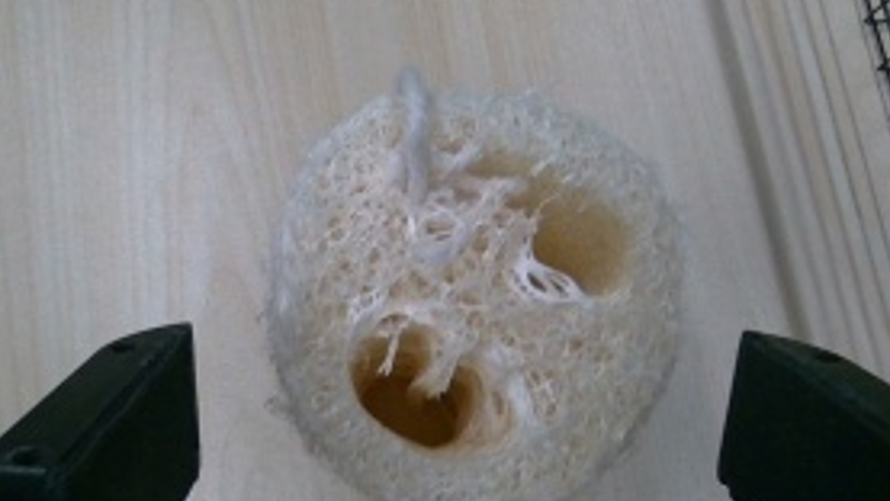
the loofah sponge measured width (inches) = 2
